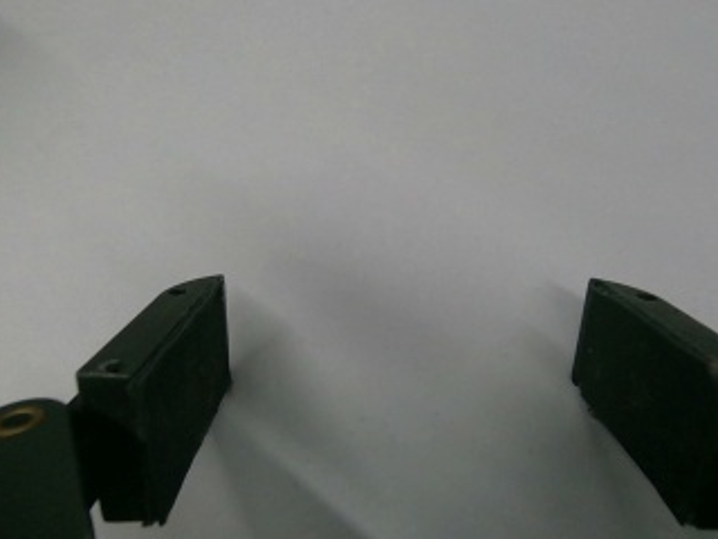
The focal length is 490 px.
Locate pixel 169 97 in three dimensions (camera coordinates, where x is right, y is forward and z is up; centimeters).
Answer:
(-5.7, 14.6, 5.2)

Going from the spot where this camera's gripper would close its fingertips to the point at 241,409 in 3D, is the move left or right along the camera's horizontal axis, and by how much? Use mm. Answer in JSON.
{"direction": "left", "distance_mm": 32}

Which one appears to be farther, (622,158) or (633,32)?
(633,32)

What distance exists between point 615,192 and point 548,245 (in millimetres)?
27

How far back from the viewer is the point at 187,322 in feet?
0.23

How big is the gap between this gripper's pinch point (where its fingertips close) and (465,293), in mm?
17

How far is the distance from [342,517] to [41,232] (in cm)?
10.1

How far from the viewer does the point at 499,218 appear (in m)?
0.12

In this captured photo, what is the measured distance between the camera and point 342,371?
105 millimetres

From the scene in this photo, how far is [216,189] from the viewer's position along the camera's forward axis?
0.13 metres

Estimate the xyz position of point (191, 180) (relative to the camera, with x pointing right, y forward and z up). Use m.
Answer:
(-0.045, 0.130, 0.024)

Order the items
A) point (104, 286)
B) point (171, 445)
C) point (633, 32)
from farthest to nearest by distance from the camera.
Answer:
point (633, 32)
point (104, 286)
point (171, 445)

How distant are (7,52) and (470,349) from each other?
6.75 inches

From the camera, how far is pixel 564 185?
0.13m

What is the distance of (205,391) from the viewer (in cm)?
7.8

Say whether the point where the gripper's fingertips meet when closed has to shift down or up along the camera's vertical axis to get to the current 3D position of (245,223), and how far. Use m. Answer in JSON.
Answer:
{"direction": "up", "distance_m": 0.018}

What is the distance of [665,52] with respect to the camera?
0.510ft

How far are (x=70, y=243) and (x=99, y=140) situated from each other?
3.5 cm

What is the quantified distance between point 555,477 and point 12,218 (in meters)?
0.14

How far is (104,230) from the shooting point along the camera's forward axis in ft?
0.40

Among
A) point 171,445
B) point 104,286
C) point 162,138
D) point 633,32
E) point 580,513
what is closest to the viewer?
point 171,445

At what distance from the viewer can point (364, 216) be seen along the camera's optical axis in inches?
4.90

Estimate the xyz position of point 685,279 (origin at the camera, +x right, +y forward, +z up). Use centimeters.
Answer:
(7.7, 11.6, -0.2)

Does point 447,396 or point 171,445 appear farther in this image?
point 447,396

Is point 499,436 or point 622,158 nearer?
point 499,436

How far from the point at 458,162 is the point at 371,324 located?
0.05 m

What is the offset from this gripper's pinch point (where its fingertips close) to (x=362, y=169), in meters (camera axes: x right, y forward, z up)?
(-0.007, 0.020, 0.033)
